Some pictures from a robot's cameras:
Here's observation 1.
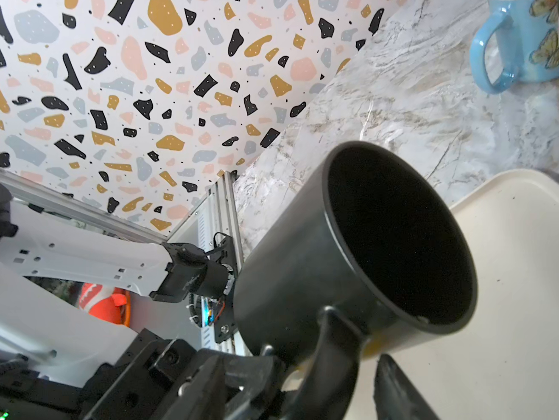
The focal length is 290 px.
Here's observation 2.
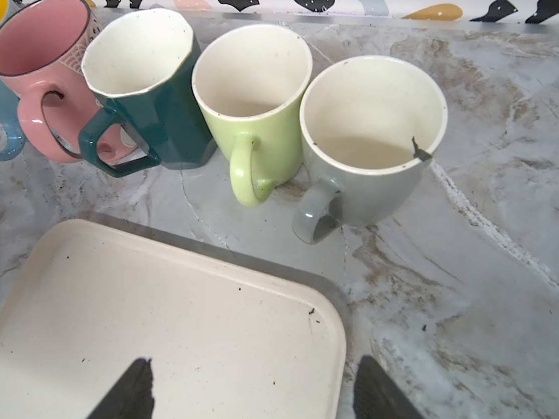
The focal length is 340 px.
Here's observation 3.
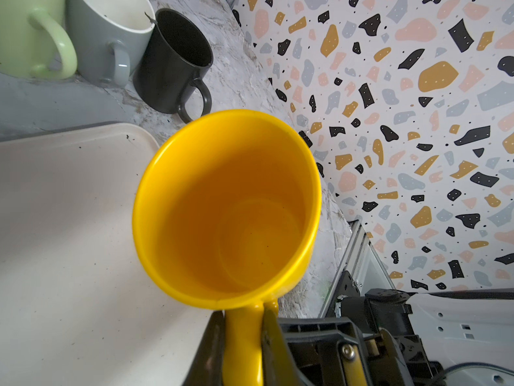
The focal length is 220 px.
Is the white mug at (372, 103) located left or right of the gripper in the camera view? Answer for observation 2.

Right

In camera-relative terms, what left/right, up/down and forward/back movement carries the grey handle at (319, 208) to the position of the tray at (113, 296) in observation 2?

Left 0.151m / down 0.074m / forward 0.087m

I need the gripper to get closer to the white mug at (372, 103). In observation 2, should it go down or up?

Up

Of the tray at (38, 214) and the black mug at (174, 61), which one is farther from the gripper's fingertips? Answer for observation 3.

The black mug

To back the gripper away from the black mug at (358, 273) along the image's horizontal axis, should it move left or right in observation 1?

Left

